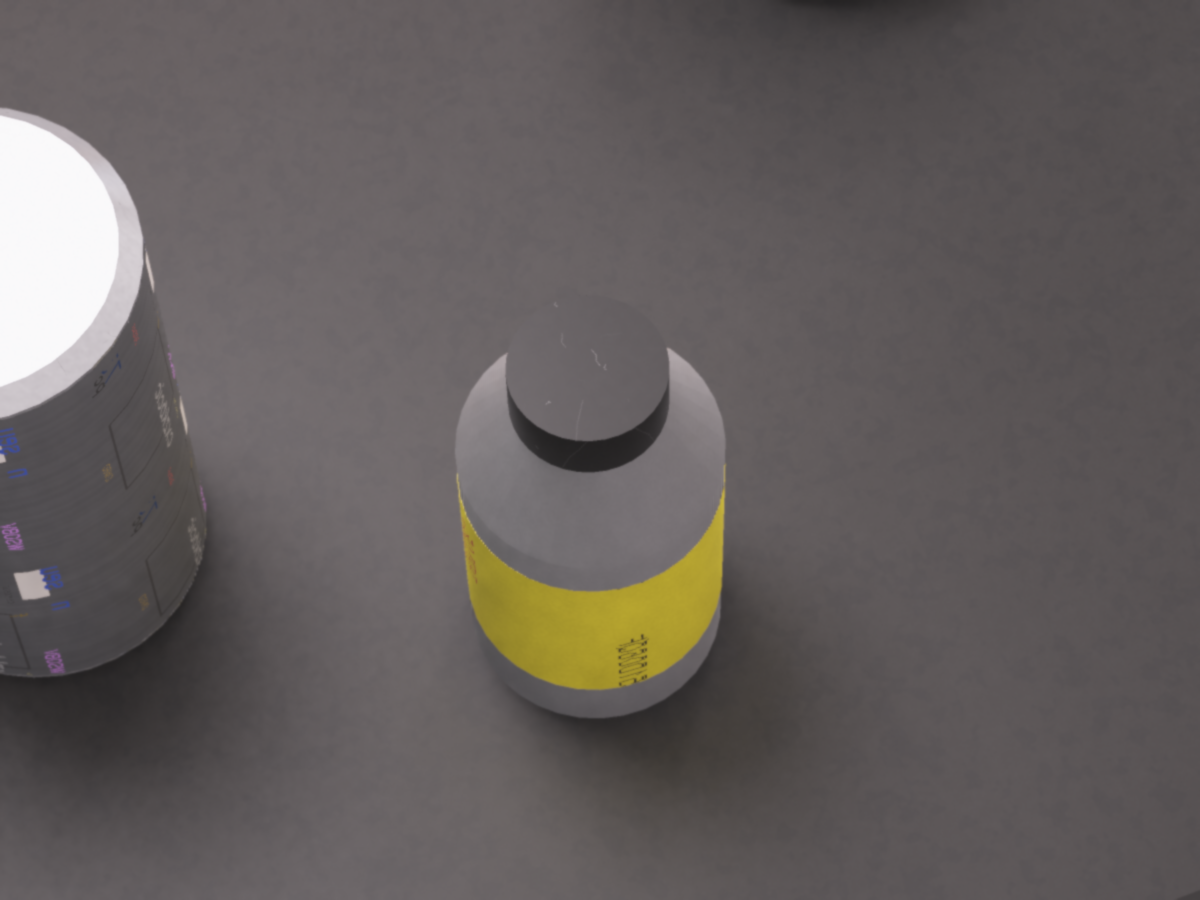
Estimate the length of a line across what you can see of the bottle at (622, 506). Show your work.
Physical span ≈ 5.0 cm
Opposite edges: (460, 503), (723, 509)
Span in pixels = sqrt((723 - 460)^2 + (509 - 503)^2) = 263 px
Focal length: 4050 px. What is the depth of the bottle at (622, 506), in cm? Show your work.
Distance from the camera = focal length * physical span / span in pixels = 4050 * 5.0 / 263 = 77.0 cm
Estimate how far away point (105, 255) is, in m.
0.731
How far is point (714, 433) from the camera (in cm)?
76.5
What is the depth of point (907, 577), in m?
0.834
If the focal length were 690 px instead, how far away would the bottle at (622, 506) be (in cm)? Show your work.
Distance from the camera = focal length * physical span / span in pixels = 690 * 5.0 / 263 = 13.1 cm
